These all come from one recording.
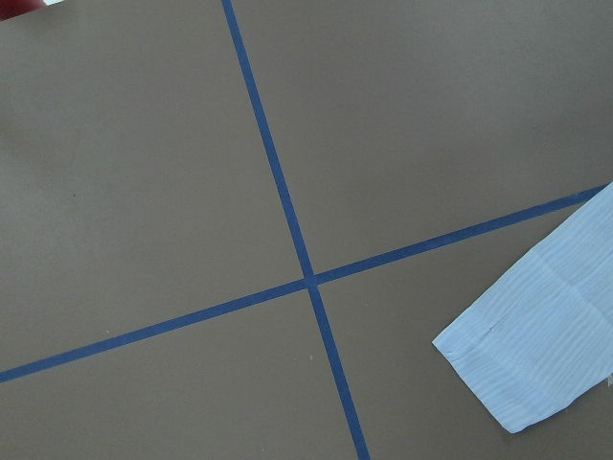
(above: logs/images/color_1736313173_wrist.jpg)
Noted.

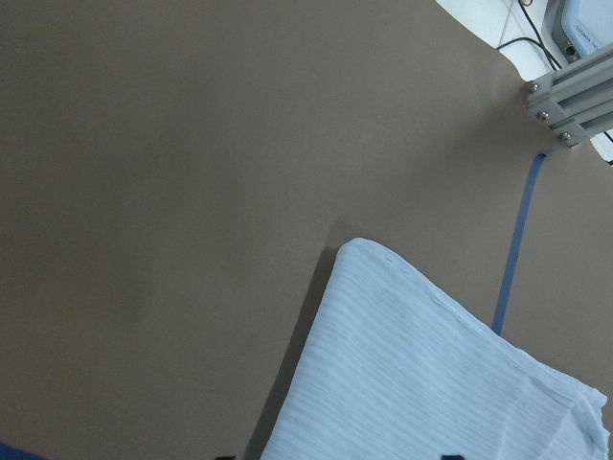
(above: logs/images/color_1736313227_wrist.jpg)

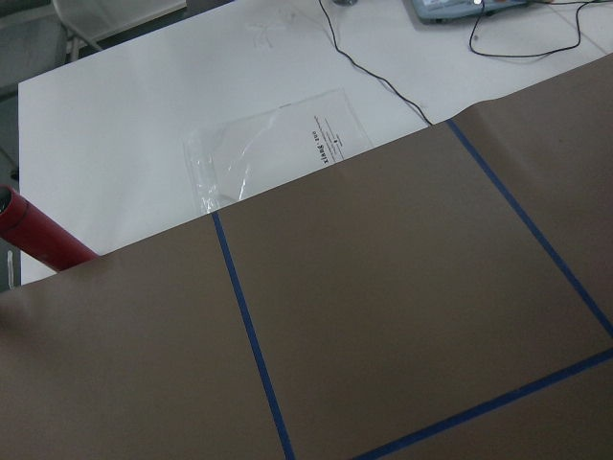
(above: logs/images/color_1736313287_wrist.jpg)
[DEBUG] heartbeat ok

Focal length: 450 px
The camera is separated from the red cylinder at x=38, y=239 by 66.4 centimeters.
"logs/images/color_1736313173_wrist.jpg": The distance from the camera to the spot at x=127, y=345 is 42.9 centimeters.
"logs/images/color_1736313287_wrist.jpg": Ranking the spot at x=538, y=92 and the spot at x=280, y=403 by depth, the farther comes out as the spot at x=538, y=92.
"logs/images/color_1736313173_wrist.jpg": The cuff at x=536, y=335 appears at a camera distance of 40.0 centimeters.
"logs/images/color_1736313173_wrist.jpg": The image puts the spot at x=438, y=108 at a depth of 45.6 centimeters.
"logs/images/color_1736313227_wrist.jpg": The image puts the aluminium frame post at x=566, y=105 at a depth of 37.8 centimeters.
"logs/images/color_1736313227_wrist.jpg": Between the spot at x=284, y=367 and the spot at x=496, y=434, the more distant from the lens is the spot at x=496, y=434.
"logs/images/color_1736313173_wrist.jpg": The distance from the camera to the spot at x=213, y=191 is 45.6 centimeters.
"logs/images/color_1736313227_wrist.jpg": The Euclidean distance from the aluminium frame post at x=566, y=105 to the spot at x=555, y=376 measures 22.5 centimeters.
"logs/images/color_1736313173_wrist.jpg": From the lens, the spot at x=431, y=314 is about 41.4 centimeters away.
